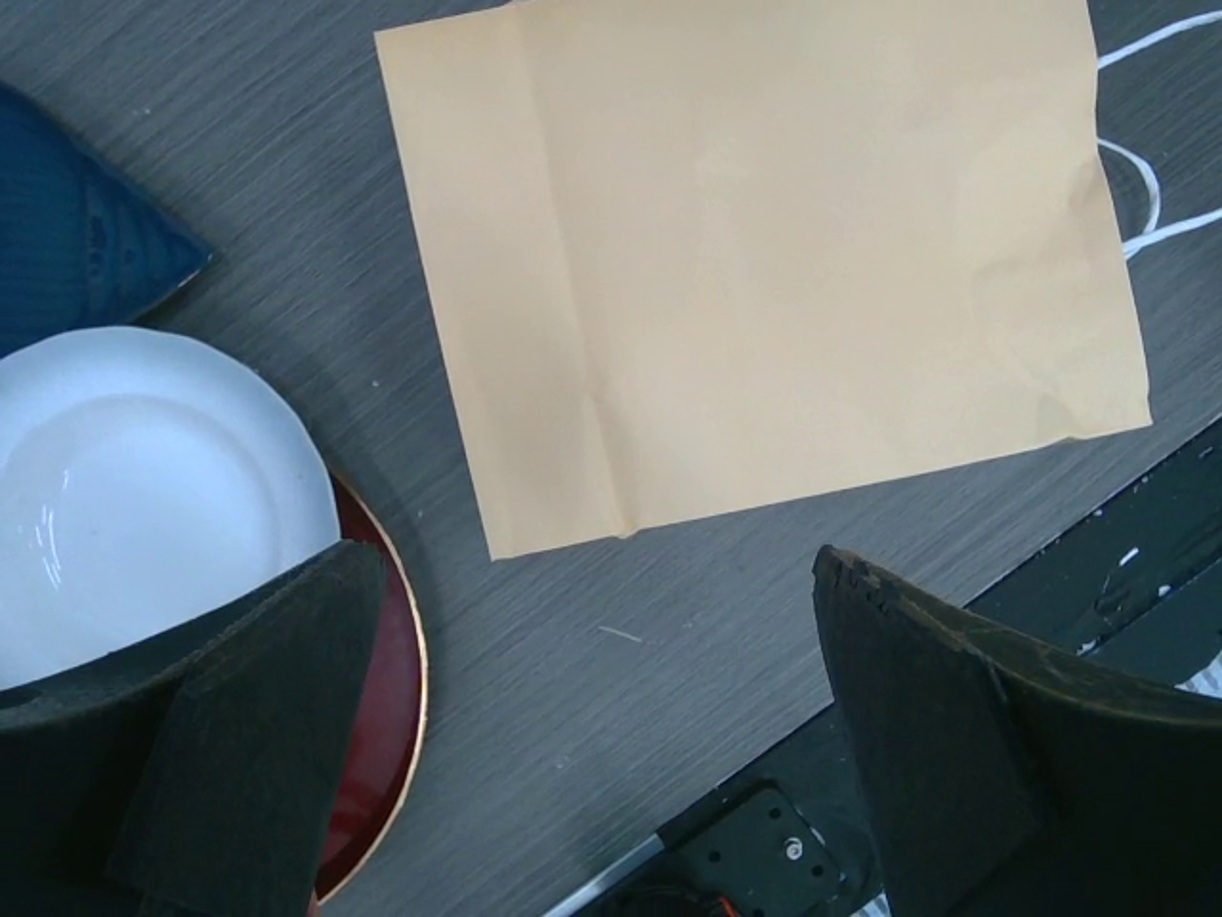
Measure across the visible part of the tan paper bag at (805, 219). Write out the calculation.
Actual size ≈ 26.5 cm
Edges: (432, 298), (1097, 158)
Apparent size = √((1097 − 432)² + (298 − 158)²) = 680 px
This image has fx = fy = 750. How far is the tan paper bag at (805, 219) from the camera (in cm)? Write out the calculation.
Distance from the camera = focal length × actual size / apparent size = 750 × 26.5 / 680 = 29.2 cm
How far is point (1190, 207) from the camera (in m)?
0.399
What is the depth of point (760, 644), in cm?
40.7
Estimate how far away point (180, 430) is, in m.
0.375
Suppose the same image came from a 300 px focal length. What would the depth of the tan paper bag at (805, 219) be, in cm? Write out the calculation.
Distance from the camera = focal length × actual size / apparent size = 300 × 26.5 / 680 = 11.7 cm
